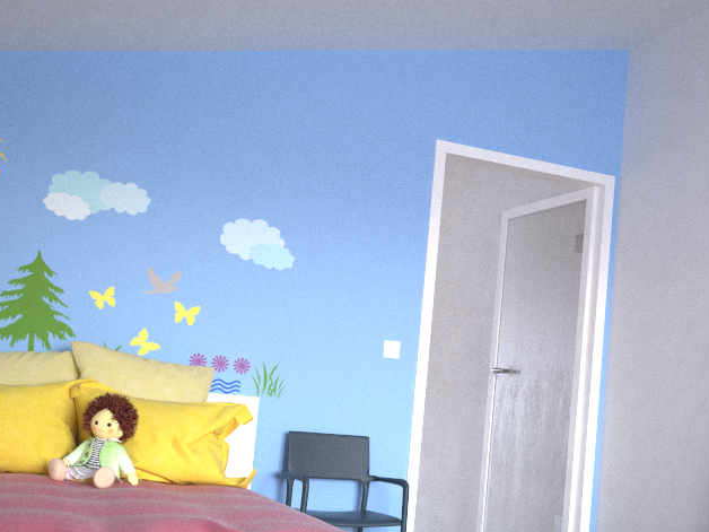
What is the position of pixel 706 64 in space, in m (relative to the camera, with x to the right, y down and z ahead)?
(1.66, -0.95, 4.69)

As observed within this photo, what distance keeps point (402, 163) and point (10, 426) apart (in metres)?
2.20

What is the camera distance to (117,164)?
4.40 m

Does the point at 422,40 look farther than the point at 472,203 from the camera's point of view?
No

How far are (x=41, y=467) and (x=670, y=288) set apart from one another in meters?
2.90

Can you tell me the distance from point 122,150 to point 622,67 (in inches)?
104

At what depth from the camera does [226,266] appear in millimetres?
4504

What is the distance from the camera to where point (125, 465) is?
3.45 metres

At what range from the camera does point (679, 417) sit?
4.47m

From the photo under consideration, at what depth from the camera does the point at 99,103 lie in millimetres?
4404

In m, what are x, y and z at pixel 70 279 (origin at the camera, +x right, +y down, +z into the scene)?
(-1.17, 0.06, 4.29)

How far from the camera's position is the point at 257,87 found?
4.64 metres

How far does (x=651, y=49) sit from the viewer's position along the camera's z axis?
5141mm

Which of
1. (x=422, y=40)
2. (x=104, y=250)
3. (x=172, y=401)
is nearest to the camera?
(x=172, y=401)

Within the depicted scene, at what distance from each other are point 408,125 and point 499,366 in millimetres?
1723

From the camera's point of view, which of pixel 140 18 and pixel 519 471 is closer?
pixel 140 18

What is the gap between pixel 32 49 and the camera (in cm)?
432

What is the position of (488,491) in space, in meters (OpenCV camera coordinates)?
(0.79, 1.33, 5.79)

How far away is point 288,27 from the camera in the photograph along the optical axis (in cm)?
437

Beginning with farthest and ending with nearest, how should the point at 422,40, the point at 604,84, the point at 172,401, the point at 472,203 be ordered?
the point at 472,203
the point at 604,84
the point at 422,40
the point at 172,401

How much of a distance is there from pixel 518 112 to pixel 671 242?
1.02 meters

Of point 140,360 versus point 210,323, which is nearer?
point 140,360

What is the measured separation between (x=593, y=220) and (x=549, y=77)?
0.78 meters
